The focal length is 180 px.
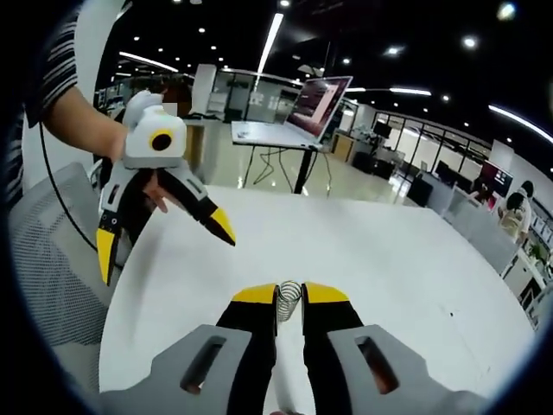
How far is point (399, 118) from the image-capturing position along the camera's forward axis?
463.0cm

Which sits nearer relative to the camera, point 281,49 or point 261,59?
point 281,49

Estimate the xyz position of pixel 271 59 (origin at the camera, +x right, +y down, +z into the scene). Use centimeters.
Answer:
(-34.9, -431.2, 413.7)

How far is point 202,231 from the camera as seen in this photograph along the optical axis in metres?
0.323

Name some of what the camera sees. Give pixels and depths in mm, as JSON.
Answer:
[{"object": "spring", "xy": [289, 299], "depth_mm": 117}]

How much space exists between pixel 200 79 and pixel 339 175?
522.0 centimetres

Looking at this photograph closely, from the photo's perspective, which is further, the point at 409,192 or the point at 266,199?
the point at 409,192

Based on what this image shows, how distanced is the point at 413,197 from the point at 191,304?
4586 mm

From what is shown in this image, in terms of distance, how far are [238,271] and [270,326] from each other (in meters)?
0.216

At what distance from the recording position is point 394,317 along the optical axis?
0.216 m

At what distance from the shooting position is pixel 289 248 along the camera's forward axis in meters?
0.337

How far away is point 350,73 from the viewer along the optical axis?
12.764 ft

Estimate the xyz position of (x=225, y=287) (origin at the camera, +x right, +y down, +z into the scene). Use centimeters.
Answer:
(-8.1, 11.6, 23.1)

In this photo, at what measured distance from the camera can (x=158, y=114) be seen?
0.460 feet

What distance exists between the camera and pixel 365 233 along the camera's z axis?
0.433 metres

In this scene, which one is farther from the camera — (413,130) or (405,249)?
(413,130)

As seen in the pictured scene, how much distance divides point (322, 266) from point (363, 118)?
21.004 feet

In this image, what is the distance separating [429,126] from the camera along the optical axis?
378.9 cm
